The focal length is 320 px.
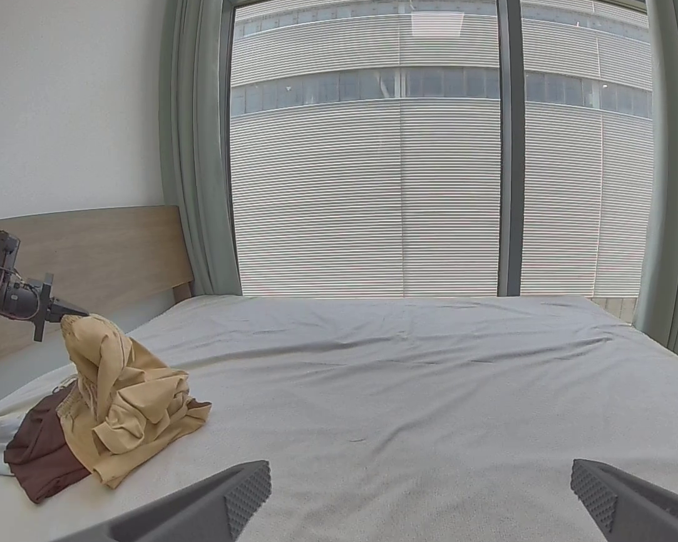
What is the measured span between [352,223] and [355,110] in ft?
1.811

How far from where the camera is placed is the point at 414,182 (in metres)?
1.507

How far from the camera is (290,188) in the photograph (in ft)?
5.412

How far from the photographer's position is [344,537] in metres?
0.336

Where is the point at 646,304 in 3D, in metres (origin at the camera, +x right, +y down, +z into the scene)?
(1.399, 0.129, 1.067)

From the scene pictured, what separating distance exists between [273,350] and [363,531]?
2.136ft

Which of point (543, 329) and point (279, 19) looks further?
point (279, 19)

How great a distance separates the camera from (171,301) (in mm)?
1648

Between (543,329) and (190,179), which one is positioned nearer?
(543,329)

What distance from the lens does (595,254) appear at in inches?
48.36

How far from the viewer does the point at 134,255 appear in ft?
4.499

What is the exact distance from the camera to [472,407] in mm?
571

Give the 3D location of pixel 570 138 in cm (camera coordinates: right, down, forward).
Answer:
(101.0, -63.8, 119.0)

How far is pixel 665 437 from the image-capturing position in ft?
1.078

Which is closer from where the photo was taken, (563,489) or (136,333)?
(563,489)

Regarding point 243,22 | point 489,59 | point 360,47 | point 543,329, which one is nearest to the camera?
point 543,329

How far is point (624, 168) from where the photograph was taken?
44.30 inches

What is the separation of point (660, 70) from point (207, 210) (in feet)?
7.373

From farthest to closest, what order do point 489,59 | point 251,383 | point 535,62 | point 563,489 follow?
point 489,59, point 535,62, point 251,383, point 563,489

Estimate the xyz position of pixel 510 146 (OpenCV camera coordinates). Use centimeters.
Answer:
(72.5, -56.9, 125.7)

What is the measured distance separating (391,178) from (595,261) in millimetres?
1067

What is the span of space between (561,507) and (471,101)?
1606 millimetres

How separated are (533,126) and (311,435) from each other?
1.481 metres
